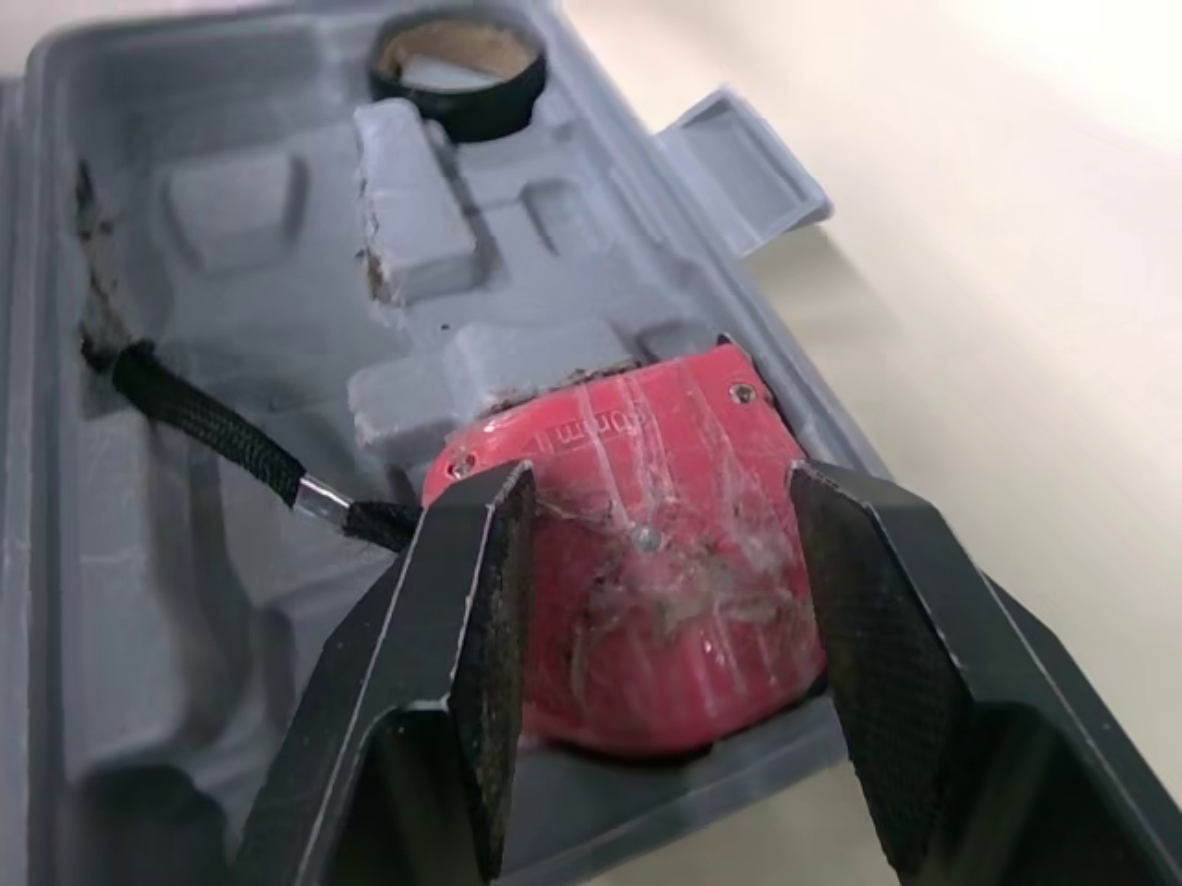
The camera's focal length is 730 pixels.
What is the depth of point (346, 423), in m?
0.12
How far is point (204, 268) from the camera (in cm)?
14.1
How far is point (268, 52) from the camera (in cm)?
17.7
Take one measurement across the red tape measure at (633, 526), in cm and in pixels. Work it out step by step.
Actual size: about 5.6 cm
Edge pixels: (572, 387), (726, 735)
Size in the image = sqrt((726 - 572)^2 + (735 - 387)^2) = 381 px
